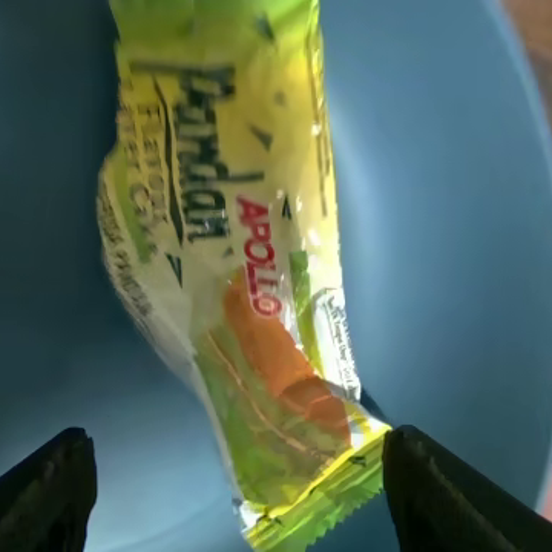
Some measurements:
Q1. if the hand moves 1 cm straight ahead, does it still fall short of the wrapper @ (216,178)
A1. yep

